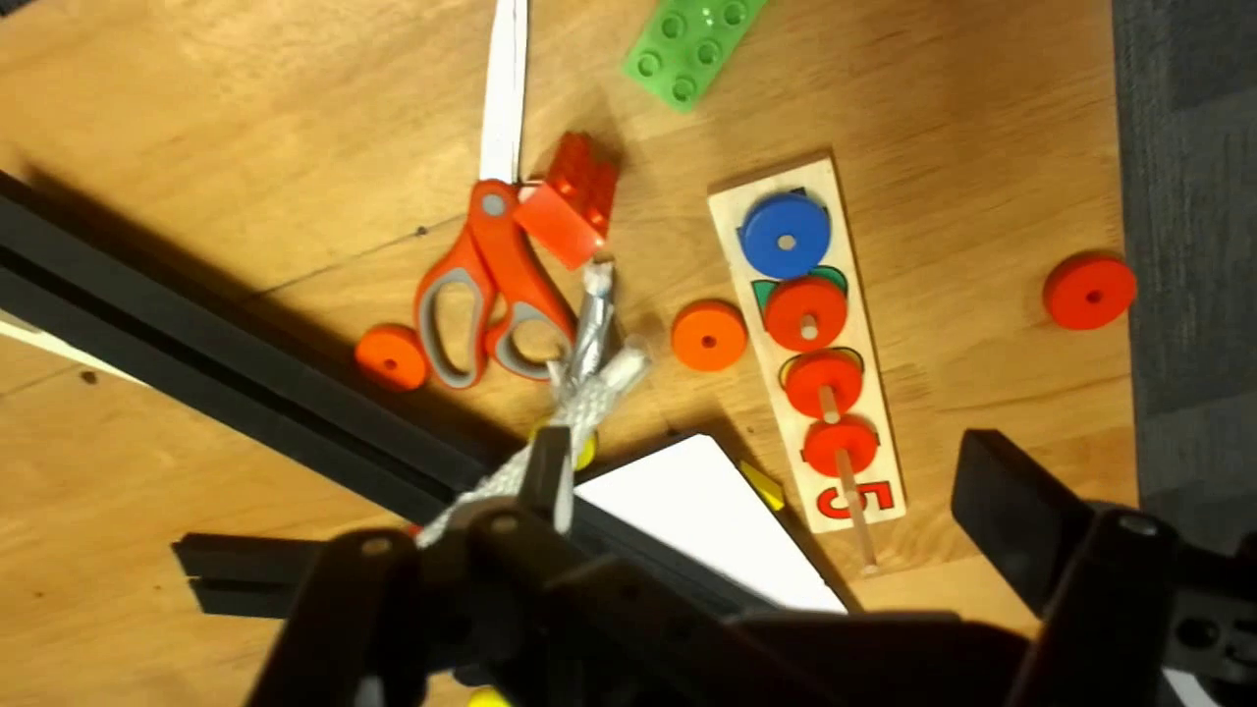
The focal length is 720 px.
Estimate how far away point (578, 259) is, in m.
0.274
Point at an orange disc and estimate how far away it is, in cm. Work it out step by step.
Location: (730, 339)
Endpoints: (671, 335), (747, 335)
Span in the image = 747 - 671 = 76 px
Physical span ~ 3.7 cm
Depth = focal length * physical span / span in the image = 720 * 3.7 / 76 = 35.1 cm
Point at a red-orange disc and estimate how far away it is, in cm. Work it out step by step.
Location: (1071, 296)
Endpoints: (1043, 290), (1135, 290)
Span in the image = 1135 - 1043 = 92 px
Physical span ~ 4.0 cm
Depth = focal length * physical span / span in the image = 720 * 4.0 / 92 = 31.3 cm
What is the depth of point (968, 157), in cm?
30.6
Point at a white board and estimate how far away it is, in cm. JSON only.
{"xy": [697, 529], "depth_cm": 40.6}
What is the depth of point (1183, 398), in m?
1.394
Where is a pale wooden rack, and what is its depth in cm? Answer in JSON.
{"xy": [725, 215], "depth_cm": 32.1}
